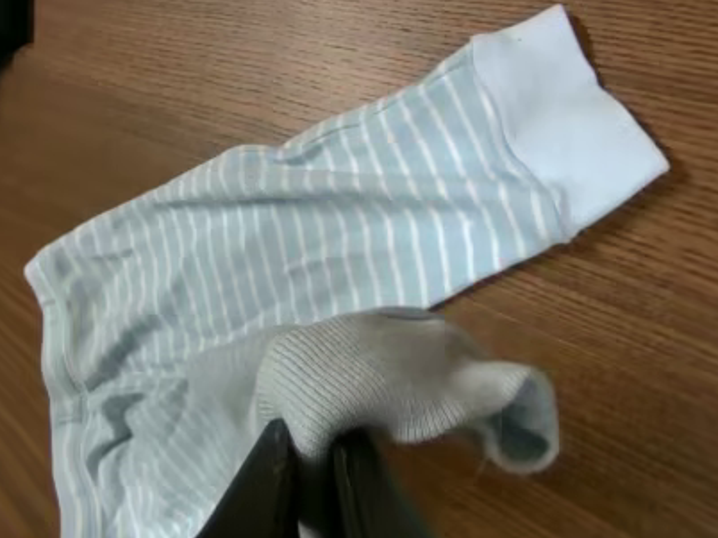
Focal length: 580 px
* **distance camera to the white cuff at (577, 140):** 191 millimeters
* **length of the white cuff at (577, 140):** 72 millimeters
